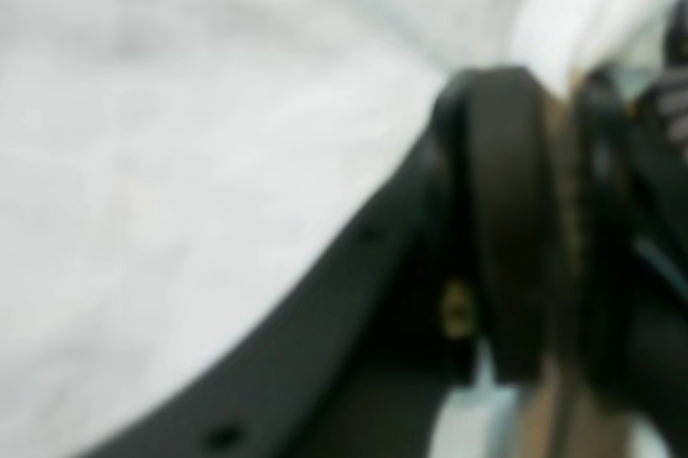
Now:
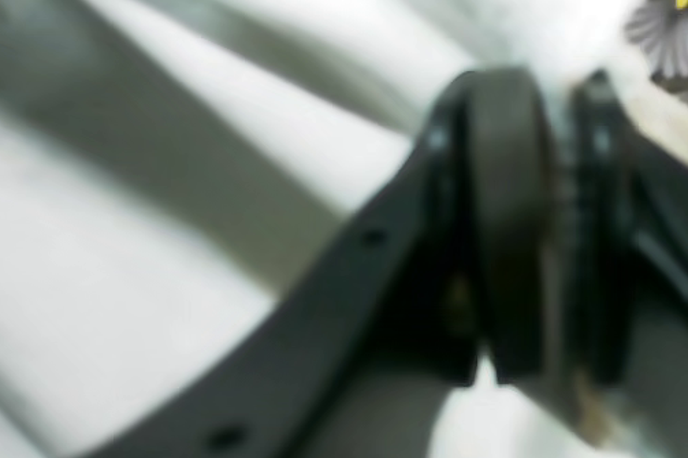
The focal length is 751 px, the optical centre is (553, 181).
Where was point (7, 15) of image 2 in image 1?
out of view
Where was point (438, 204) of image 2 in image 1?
on the gripper
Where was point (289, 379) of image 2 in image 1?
on the gripper
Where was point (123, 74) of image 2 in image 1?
out of view
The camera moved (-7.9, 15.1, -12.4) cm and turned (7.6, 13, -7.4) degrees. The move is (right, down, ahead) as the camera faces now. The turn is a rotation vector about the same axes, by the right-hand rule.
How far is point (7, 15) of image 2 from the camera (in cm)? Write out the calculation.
Same point in image 1: out of view, so can't triangulate
Estimated depth ≈ 16.4 cm
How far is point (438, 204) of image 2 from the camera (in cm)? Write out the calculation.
Same point in image 1: it moves with the camera, so can't triangulate
Estimated depth ≈ 9.2 cm
